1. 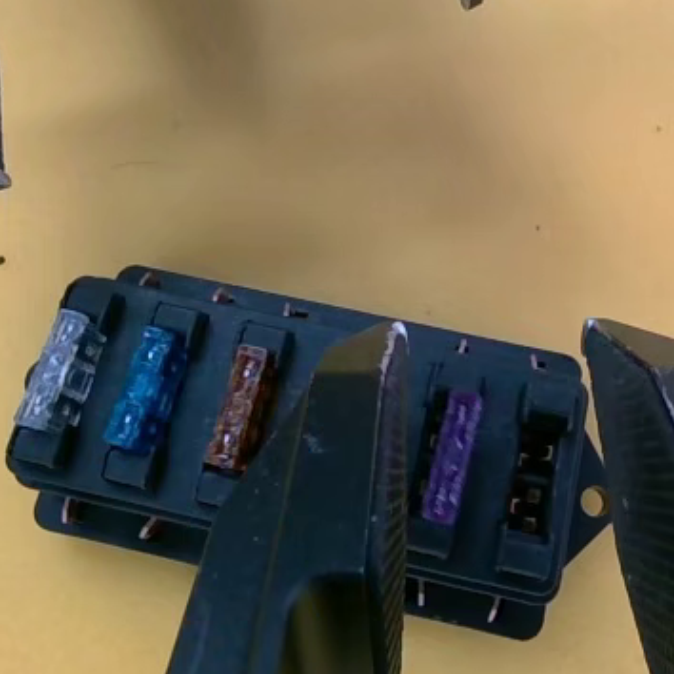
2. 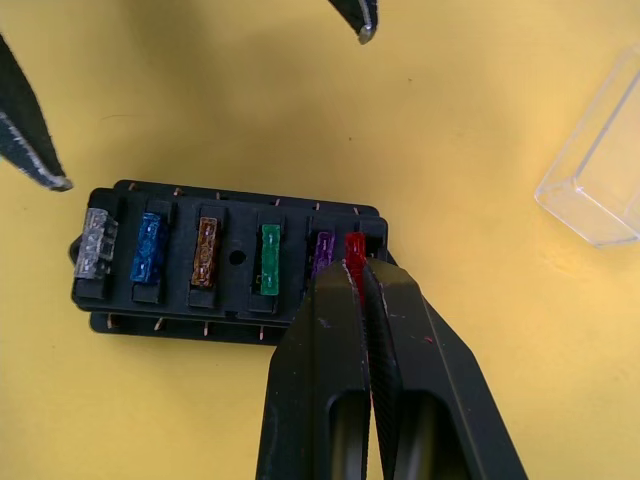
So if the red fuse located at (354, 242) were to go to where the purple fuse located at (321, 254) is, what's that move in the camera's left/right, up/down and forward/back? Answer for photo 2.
0.9 centimeters left, 0.4 centimeters down, 1.5 centimeters forward.

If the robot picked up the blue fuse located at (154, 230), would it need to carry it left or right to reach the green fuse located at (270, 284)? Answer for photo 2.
Right.

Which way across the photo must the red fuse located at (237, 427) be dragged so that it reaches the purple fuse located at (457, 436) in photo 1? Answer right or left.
Right.

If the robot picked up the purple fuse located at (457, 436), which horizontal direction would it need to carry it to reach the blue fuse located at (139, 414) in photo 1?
Left.

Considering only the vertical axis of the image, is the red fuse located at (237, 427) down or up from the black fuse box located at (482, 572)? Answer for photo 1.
Up.

